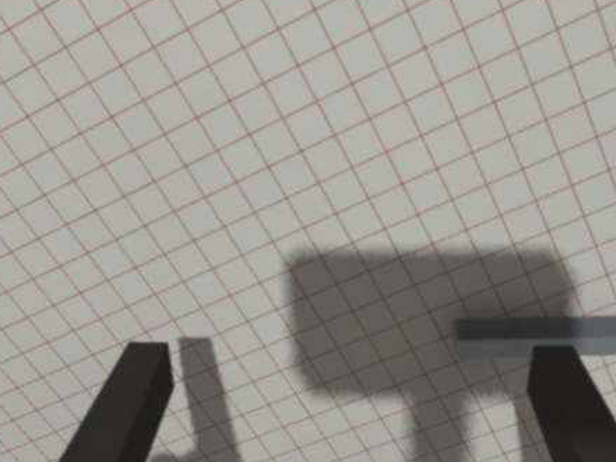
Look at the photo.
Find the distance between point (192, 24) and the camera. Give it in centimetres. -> 12.7 centimetres
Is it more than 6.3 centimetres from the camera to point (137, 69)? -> Yes
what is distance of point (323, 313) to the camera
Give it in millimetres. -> 154 millimetres
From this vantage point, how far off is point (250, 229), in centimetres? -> 14.6 centimetres
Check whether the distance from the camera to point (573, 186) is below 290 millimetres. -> Yes
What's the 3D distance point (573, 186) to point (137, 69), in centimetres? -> 9.5 centimetres
